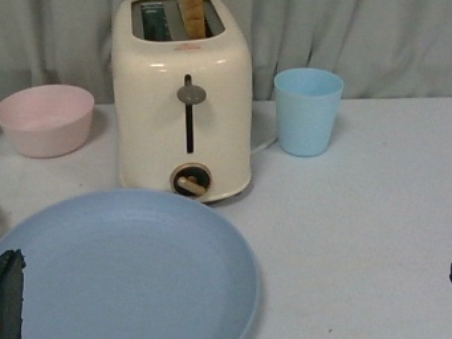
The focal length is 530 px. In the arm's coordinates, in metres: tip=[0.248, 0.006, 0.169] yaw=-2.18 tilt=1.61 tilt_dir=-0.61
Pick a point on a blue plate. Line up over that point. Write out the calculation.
Blue plate: at (127, 294)
Spot straight below the gripper: below the picture
Gap right in the picture: about -0.052 m
Gap up in the picture: about 0.239 m
Picture right, in the arm's axes = (cos(yaw), sin(yaw)) = (cos(-2.18), sin(-2.18)) = (-0.572, -0.820)
Picture up, in the arm's axes = (-sin(yaw), cos(yaw)) = (0.820, -0.572)
Move = gap right * picture right + gap up * picture up = -0.052 * (-0.572, -0.820) + 0.239 * (0.820, -0.572) = (0.226, -0.094) m
New position = tip + move = (0.248, 0.006) + (0.226, -0.094) = (0.474, -0.088) m
Length of the move = sqrt(0.226^2 + (-0.094)^2) = 0.245 m
Lined up before moving (within 0.02 m)? 0.245 >= 0.02, so no
